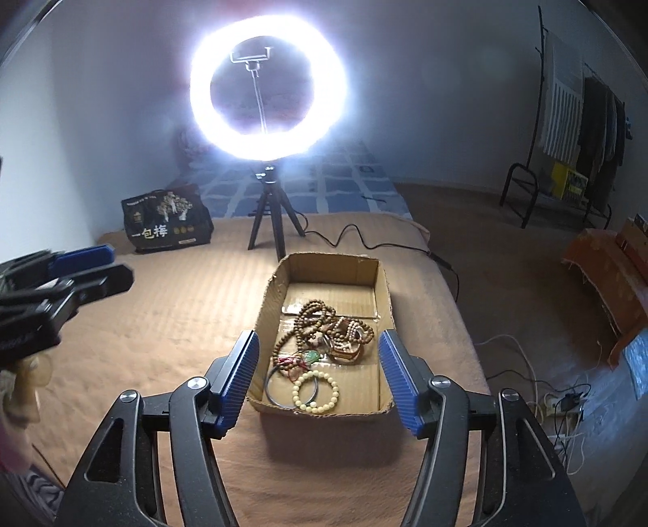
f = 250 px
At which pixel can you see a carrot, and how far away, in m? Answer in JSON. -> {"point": null, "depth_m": null}
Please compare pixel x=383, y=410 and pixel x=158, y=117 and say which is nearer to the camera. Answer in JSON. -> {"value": "pixel x=383, y=410"}
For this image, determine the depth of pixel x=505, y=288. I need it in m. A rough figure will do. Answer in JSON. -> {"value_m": 0.87}
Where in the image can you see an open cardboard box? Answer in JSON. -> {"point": [324, 260]}
